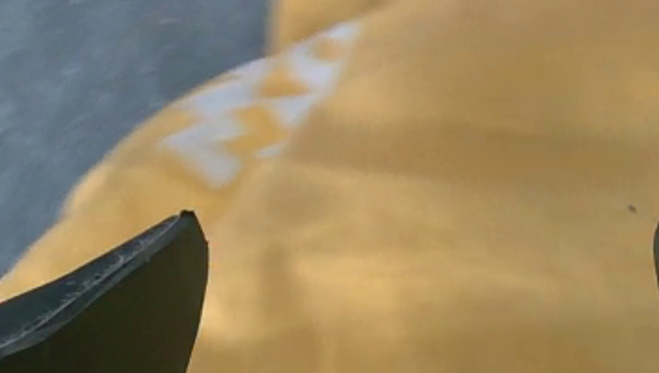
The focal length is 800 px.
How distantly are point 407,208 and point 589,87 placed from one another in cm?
6.6

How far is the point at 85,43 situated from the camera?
40.0 cm

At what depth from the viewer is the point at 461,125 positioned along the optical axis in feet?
0.774

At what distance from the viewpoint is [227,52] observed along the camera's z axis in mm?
343

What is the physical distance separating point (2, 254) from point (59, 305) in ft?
1.324

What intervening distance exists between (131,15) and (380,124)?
179 mm

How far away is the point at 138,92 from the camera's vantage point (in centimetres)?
38.3

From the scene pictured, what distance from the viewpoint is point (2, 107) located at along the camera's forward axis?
45.3 cm

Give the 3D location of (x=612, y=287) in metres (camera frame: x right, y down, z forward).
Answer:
(0.083, 0.030, 0.225)

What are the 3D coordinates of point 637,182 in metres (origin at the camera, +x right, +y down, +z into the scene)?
(0.088, -0.001, 0.219)

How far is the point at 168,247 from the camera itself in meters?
0.134

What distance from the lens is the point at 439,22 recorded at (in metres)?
0.235

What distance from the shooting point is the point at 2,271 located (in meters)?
0.481

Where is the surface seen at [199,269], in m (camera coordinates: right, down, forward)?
(-0.023, 0.015, 0.152)

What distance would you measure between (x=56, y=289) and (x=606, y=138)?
0.526 ft

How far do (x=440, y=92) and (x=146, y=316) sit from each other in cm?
13.6

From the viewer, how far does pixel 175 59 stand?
36.4 centimetres

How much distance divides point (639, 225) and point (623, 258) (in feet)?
0.036
